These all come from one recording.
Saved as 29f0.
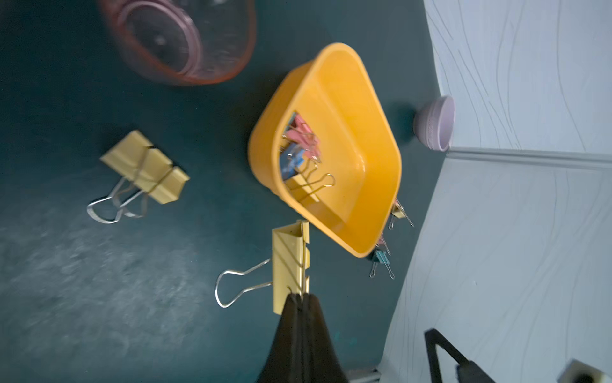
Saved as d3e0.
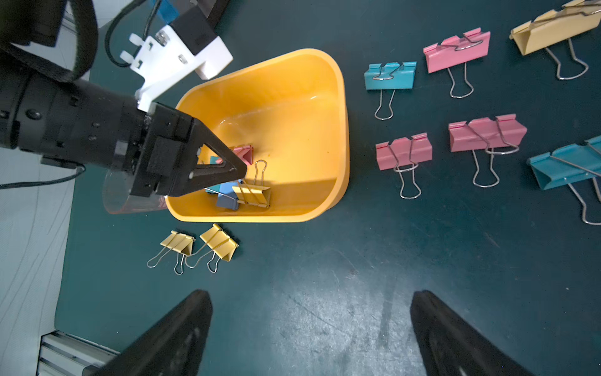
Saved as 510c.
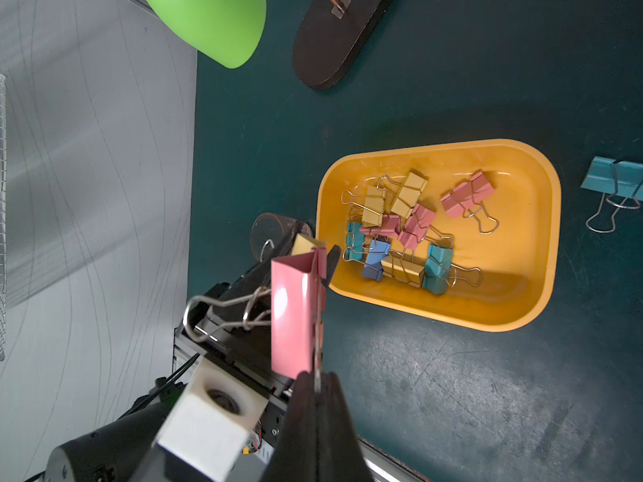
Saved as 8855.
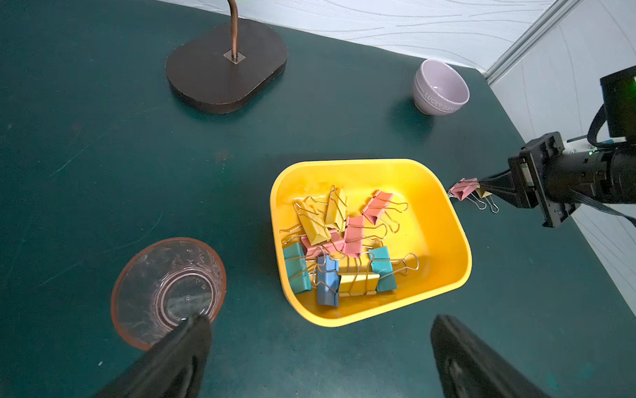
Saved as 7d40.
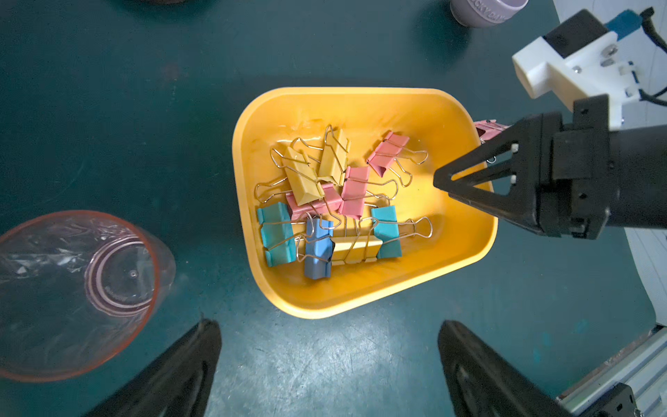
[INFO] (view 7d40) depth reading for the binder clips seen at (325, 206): 9 inches
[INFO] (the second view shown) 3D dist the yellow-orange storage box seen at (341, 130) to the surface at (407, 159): 3 inches
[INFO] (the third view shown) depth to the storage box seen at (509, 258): 12 inches
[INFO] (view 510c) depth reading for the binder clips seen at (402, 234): 14 inches
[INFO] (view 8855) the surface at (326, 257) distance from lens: 11 inches
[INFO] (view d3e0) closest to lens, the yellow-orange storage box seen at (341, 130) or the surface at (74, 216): the yellow-orange storage box seen at (341, 130)
